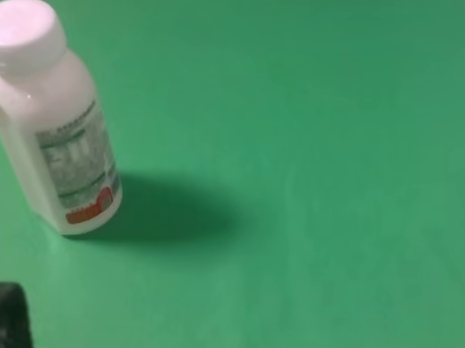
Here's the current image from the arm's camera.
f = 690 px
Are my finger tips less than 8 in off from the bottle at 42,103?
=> No.
